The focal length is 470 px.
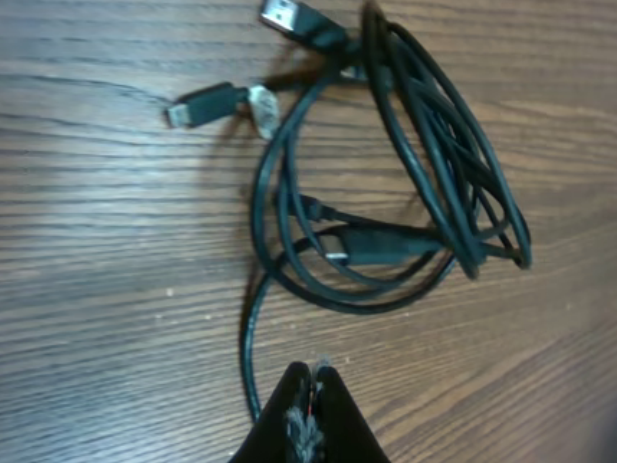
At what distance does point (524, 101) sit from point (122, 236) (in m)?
0.243

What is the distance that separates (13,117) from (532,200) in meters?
0.283

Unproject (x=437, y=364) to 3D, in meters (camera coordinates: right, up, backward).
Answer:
(0.076, -0.078, -0.272)

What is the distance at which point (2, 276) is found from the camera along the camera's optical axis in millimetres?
157

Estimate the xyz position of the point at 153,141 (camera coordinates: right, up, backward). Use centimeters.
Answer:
(-5.8, 3.4, -17.6)

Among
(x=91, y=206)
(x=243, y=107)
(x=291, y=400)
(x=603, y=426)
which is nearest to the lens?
(x=291, y=400)

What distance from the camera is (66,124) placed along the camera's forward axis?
16.0 centimetres

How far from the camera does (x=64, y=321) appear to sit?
168 mm

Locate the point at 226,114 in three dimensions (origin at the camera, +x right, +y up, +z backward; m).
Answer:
(-0.032, 0.047, -0.185)

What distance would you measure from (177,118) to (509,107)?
20.1 centimetres

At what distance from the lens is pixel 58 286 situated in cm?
16.6

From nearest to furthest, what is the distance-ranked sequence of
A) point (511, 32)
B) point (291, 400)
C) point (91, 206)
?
point (291, 400) < point (91, 206) < point (511, 32)

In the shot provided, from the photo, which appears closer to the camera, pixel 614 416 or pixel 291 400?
pixel 291 400

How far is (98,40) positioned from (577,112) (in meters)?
0.298

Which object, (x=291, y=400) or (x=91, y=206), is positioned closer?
(x=291, y=400)

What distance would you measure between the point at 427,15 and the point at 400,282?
13.8 centimetres

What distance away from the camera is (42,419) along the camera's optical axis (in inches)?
6.65

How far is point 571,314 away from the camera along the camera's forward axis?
34.0cm

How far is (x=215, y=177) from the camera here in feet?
0.623

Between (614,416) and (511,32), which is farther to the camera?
(614,416)

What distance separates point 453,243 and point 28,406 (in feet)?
0.524

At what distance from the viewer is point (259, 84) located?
0.194m

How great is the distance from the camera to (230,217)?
195mm
